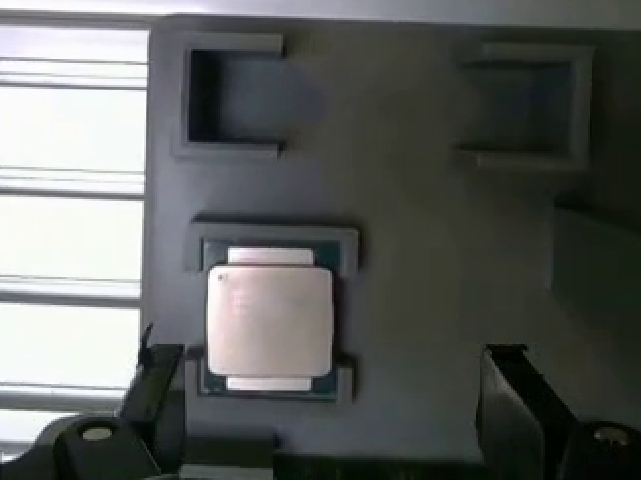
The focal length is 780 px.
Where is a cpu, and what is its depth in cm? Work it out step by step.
Location: (268, 325)
Endpoints: (270, 246), (270, 392)
Size in the image = 392 − 246 = 146 px
Physical size ≈ 5.0 cm
Depth = focal length × physical size ÷ size in the image = 780 × 5.0 ÷ 146 = 26.7 cm
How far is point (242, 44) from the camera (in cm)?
23.5
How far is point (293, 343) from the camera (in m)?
0.260
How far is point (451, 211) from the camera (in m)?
0.272
